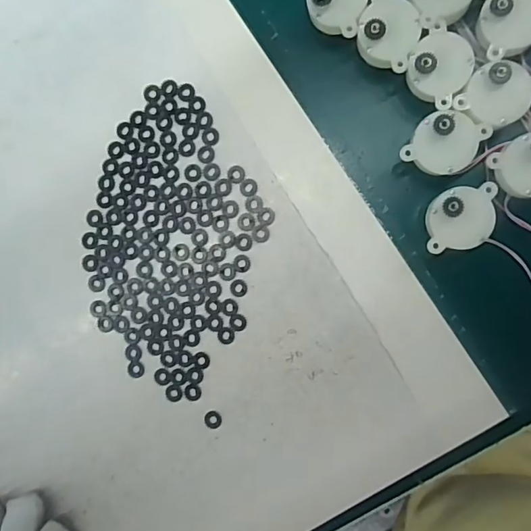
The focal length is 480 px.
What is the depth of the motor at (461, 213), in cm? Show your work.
Edge pixels: (425, 218), (496, 218)
Actual size: about 3.8 cm
Apparent size = 496 - 425 = 71 px
Depth = focal length * actual size / apparent size = 480 * 3.8 / 71 = 25.7 cm
